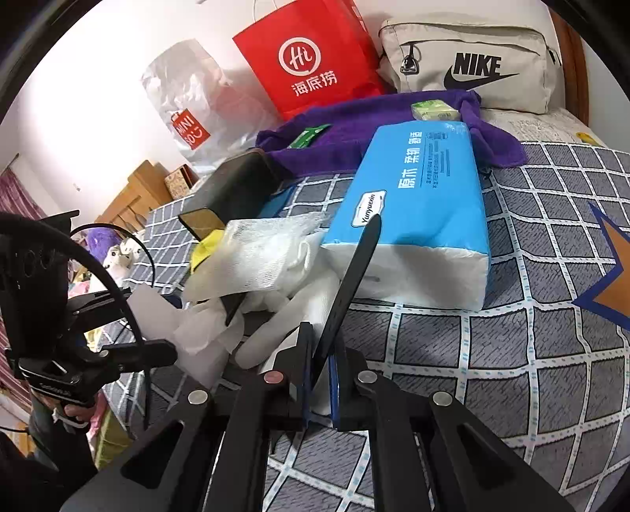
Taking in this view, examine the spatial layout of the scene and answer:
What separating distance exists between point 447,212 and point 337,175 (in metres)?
0.192

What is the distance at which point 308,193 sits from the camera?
0.271 meters

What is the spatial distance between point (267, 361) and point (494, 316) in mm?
145

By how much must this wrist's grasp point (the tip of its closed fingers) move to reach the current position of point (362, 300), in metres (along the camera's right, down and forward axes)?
(0.027, -0.015, 0.029)

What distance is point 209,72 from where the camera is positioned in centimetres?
34.1

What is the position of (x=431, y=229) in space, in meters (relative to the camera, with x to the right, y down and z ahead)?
(0.052, -0.018, 0.104)

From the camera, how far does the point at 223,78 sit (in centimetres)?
38.1

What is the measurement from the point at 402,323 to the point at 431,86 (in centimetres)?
39.3

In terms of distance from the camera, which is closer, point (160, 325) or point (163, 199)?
point (160, 325)

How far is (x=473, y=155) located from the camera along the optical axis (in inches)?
4.96

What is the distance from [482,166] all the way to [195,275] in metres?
0.280

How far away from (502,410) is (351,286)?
101 millimetres

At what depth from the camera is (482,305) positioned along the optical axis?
0.381ft

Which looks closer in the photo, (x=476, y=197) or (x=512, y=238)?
(x=476, y=197)

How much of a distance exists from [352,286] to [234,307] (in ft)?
0.297

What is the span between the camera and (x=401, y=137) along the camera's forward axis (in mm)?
164

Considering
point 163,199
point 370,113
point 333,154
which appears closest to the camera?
point 333,154

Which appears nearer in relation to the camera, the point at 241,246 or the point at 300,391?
the point at 300,391

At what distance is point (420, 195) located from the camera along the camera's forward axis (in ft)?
0.380

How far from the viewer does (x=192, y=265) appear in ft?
0.768

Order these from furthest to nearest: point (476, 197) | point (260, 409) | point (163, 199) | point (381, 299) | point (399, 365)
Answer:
point (163, 199) > point (381, 299) > point (399, 365) > point (476, 197) > point (260, 409)

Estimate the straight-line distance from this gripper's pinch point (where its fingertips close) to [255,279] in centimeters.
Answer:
5.0

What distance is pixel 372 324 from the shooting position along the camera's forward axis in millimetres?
145

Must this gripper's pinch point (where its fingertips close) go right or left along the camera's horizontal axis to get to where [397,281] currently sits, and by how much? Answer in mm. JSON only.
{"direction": "right", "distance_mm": 42}

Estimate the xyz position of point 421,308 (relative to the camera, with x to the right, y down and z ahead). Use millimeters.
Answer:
(62, 25, 138)

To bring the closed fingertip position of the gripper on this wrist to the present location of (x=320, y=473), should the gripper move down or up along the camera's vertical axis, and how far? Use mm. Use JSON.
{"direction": "down", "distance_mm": 78}

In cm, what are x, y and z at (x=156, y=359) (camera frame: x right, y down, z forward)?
(-10.1, 5.7, 11.8)
